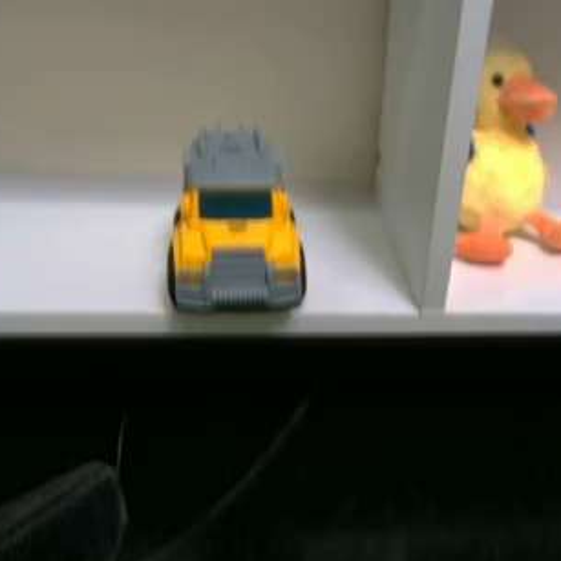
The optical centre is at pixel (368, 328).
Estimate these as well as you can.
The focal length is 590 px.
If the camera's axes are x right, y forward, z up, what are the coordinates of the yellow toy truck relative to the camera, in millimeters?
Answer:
-58, 261, 38
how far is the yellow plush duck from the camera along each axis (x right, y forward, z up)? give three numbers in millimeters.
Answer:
85, 353, 100
